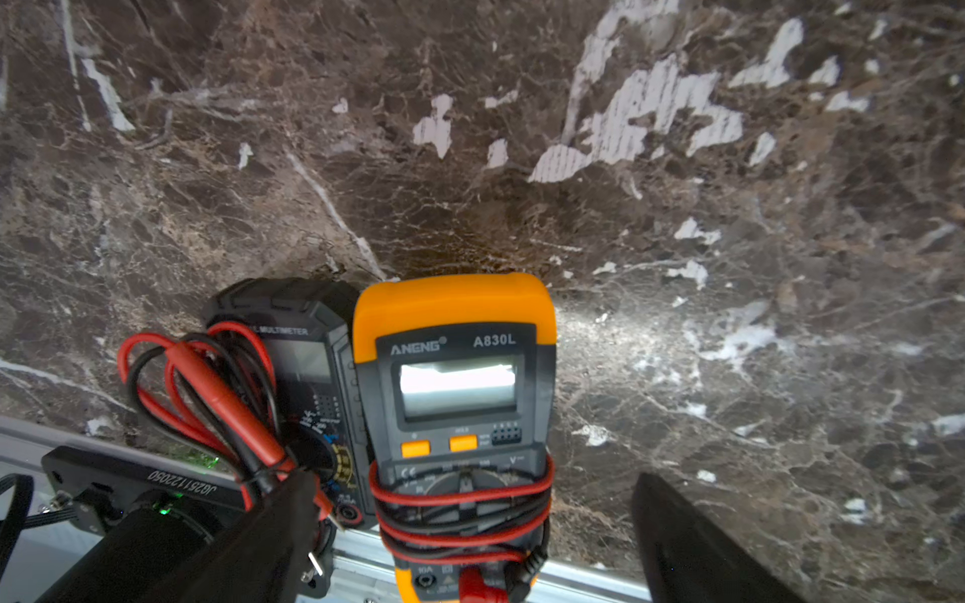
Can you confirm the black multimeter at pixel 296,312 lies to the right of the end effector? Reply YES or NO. NO.
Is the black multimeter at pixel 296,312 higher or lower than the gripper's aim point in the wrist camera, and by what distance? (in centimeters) 2.8 cm up.
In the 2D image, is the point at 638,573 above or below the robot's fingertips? Below.
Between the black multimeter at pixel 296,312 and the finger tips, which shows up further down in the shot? The finger tips.
